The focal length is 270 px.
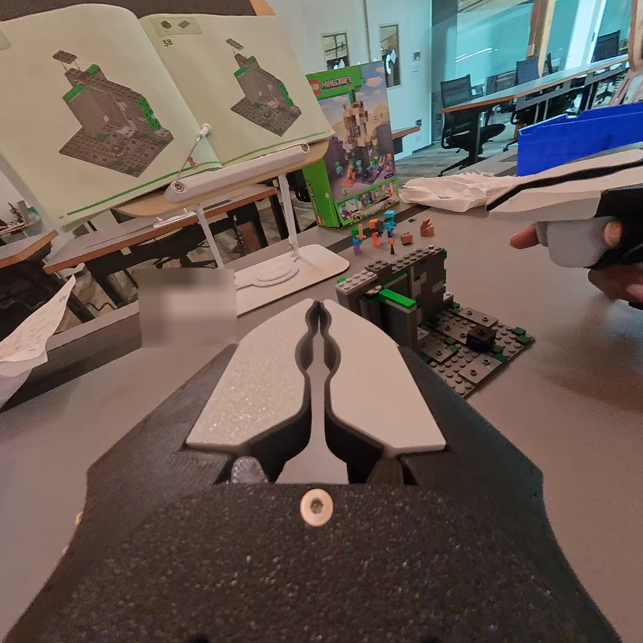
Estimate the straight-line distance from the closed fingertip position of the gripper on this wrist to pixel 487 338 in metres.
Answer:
0.162

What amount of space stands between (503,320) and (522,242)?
0.246 ft

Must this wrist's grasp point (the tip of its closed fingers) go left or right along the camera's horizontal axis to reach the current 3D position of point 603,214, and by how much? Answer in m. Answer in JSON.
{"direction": "right", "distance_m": 0.165}

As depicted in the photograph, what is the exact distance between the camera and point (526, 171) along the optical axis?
1.835 ft

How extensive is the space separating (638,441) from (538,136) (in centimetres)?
59.8

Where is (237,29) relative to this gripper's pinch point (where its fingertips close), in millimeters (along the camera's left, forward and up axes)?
(110, 217, 381)

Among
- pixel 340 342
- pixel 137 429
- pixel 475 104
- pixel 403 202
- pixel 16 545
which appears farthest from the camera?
pixel 475 104

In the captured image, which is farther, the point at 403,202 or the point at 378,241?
the point at 403,202

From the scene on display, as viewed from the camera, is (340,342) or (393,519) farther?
(340,342)

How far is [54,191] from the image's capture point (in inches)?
10.65

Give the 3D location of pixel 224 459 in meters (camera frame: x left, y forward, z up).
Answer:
(0.022, 0.060, -0.031)

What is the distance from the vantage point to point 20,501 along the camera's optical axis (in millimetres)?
223

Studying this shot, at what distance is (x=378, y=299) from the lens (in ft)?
0.721

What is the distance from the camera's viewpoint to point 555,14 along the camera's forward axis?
13.616 feet

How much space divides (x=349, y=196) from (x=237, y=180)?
298mm

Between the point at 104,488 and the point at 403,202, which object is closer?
the point at 104,488

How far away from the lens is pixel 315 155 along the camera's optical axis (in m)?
0.425

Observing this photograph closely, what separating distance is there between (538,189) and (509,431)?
0.161 m

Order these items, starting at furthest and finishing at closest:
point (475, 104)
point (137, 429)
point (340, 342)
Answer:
point (475, 104) > point (340, 342) > point (137, 429)

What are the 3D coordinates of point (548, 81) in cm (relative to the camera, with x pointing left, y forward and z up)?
(-216.5, 257.8, 229.3)

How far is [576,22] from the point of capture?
4113 millimetres

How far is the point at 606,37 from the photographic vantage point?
386.3cm

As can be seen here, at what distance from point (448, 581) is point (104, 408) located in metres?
0.364

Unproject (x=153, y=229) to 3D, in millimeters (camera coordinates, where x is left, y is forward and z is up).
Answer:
(862, 1381, 469)

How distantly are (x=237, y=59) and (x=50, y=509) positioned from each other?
525mm

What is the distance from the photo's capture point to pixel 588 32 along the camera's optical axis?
411.3cm

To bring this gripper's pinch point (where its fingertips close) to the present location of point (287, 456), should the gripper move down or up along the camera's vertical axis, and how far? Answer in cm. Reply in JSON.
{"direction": "down", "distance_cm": 4.6}
